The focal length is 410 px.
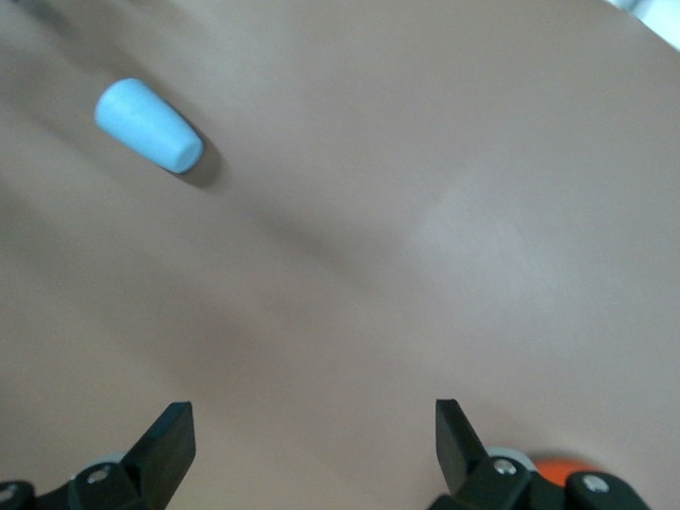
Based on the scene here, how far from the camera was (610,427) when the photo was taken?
47.5 cm

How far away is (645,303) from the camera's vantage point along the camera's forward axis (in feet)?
1.507

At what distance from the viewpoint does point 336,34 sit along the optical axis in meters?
0.495

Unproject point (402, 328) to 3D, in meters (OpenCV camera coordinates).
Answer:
(0.073, 0.089, 0.508)

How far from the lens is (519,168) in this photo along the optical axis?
47.2 cm

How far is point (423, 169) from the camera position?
0.490 metres

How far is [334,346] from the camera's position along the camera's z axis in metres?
0.525

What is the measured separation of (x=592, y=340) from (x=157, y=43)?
65.3 cm

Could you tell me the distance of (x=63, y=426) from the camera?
599mm

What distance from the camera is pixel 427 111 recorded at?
0.484 meters

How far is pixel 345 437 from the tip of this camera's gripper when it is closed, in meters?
0.407

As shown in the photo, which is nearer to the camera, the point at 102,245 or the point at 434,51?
the point at 434,51

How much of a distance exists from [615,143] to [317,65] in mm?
356

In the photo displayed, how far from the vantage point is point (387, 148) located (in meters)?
0.495

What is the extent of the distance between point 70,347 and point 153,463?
58.6cm

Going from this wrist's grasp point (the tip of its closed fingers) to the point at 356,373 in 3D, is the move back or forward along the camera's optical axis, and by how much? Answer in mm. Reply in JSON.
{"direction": "forward", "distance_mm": 358}

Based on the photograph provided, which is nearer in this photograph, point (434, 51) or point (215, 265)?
point (434, 51)

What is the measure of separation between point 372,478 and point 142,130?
51.7cm

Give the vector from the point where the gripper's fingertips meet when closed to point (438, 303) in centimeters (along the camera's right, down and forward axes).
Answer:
(12.7, -0.3, 33.5)

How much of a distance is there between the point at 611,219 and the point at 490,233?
0.132m

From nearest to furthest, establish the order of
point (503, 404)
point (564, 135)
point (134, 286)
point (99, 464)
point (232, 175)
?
1. point (99, 464)
2. point (564, 135)
3. point (503, 404)
4. point (232, 175)
5. point (134, 286)

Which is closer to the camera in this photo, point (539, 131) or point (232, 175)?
point (539, 131)

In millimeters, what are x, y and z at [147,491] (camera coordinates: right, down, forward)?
(-54, 65, 113)

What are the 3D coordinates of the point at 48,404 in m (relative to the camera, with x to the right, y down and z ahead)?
(-0.434, 0.218, 0.601)

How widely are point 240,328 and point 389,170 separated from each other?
28.1cm

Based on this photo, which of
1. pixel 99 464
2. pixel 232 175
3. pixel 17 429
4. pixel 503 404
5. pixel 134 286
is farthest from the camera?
pixel 17 429

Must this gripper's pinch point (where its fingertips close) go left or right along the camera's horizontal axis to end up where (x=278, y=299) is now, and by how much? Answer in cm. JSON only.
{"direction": "left", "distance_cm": 7.2}
